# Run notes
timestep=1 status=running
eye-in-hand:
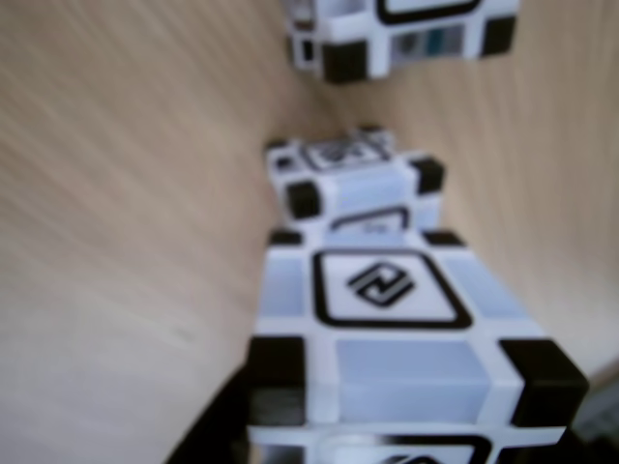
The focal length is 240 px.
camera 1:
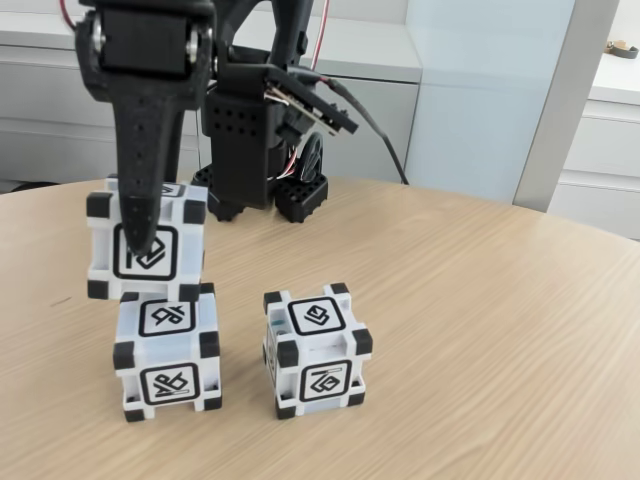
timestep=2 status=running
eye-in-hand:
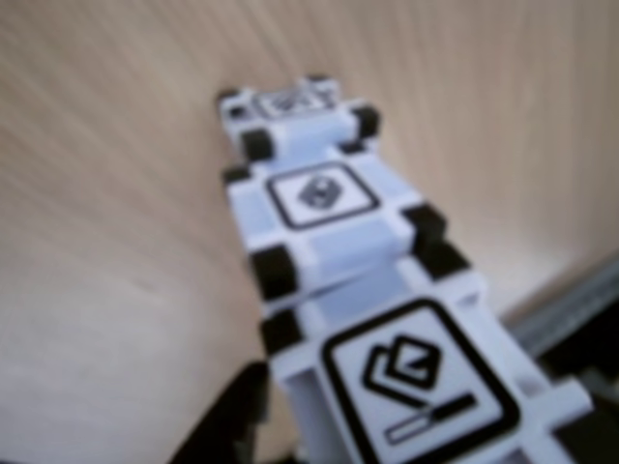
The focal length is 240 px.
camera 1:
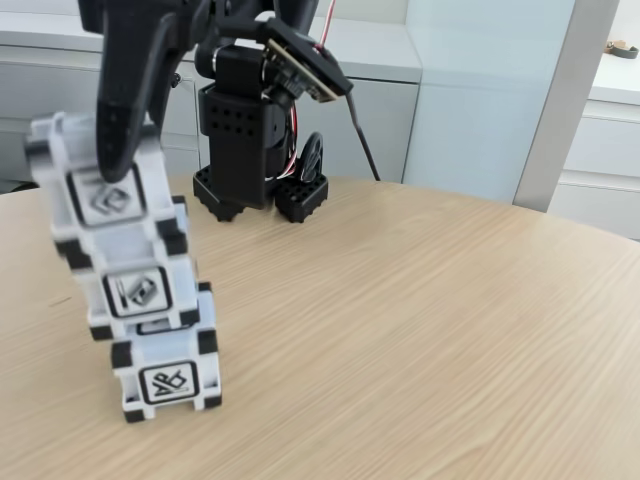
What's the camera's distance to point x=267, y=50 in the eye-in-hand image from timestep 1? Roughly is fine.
4 in
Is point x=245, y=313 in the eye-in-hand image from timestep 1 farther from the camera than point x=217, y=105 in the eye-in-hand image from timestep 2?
Yes
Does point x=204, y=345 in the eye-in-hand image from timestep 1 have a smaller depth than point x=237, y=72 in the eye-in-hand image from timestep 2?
No
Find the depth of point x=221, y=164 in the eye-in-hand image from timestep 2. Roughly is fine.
6 in
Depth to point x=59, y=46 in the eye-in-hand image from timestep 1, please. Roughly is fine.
4 in
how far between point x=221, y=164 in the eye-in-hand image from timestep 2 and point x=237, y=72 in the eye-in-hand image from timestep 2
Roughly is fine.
2 in
